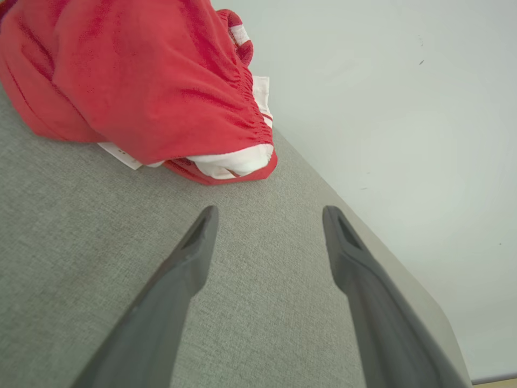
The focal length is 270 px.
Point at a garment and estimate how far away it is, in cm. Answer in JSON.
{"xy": [139, 87], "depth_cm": 12.7}
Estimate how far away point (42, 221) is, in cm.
13.0
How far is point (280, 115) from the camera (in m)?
0.562
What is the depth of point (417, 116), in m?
0.523
